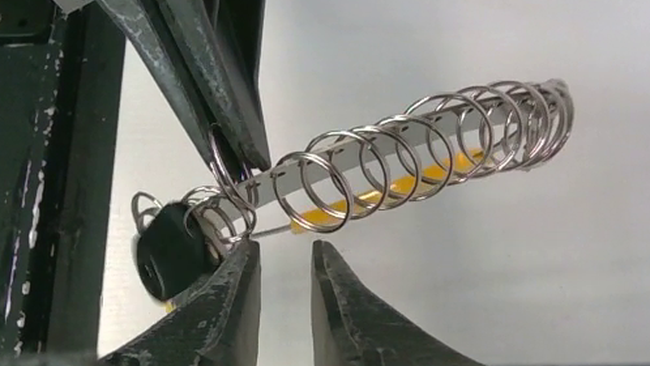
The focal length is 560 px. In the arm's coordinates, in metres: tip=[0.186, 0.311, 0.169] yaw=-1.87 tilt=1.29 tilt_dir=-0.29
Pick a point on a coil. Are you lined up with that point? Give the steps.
Coil: pixel (471, 133)
Going straight down, the gripper lands at: (290, 338)
Offset right in the picture ≈ 0.047 m
Offset up in the picture ≈ 0.023 m
Picture right, in the arm's axes = (cos(yaw), sin(yaw)) = (cos(-1.87), sin(-1.87)) = (-0.295, -0.956)
Picture up, in the arm's axes = (-sin(yaw), cos(yaw)) = (0.956, -0.295)
Move = offset right · picture right + offset up · picture up = 0.047 · (-0.295, -0.956) + 0.023 · (0.956, -0.295) = (0.008, -0.052) m
Goal = tip + move = (0.186, 0.311) + (0.008, -0.052) = (0.194, 0.259) m
Length of the move = √(0.008² + (-0.052)²) = 0.053 m
Lined up (within 0.02 m)? 0.053 ≥ 0.02, so no
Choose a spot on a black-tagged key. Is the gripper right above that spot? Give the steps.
Black-tagged key: pixel (176, 259)
Going straight down, the gripper lands at: (290, 338)
Offset right in the picture ≈ -0.027 m
Offset up in the picture ≈ -0.003 m
Picture right, in the arm's axes = (cos(yaw), sin(yaw)) = (cos(-1.87), sin(-1.87)) = (-0.295, -0.956)
Picture up, in the arm's axes = (-sin(yaw), cos(yaw)) = (0.956, -0.295)
Move = offset right · picture right + offset up · picture up = -0.027 · (-0.295, -0.956) + (-0.003) · (0.956, -0.295) = (0.005, 0.027) m
Goal = tip + move = (0.186, 0.311) + (0.005, 0.027) = (0.191, 0.338) m
Length of the move = √(0.005² + 0.027²) = 0.027 m
Lined up (within 0.02 m)? 0.027 ≥ 0.02, so no
